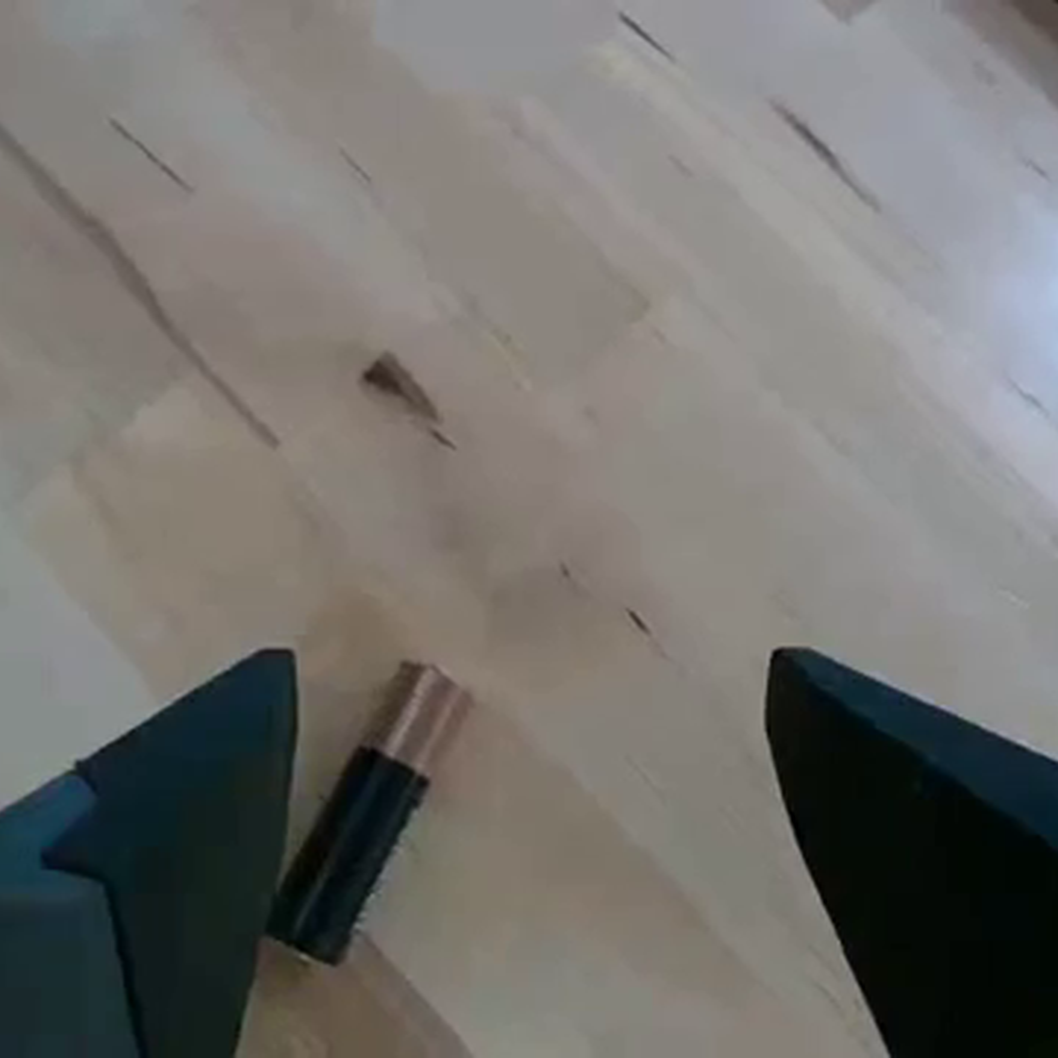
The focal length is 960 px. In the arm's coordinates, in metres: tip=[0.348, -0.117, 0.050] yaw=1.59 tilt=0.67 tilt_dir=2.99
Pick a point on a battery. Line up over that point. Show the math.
Battery: at (362, 809)
Spot straight below the gripper: (478, 741)
Error right in the picture ≈ -0.020 m
Error up in the picture ≈ -0.012 m
Picture right, in the arm's axes = (cos(yaw), sin(yaw)) = (cos(1.59), sin(1.59)) = (-0.019, 1.000)
Picture up, in the arm's axes = (-sin(yaw), cos(yaw)) = (-1.000, -0.019)
Move = error right × picture right + error up × picture up = -0.020 × (-0.019, 1.000) + (-0.012) × (-1.000, -0.019) = (0.012, -0.020) m
Target = tip + move = (0.348, -0.117) + (0.012, -0.020) = (0.360, -0.137) m
Length of the move = √(0.012² + (-0.020)²) = 0.023 m
Already lined up (within 0.02 m)? 0.023 ≥ 0.02, so no
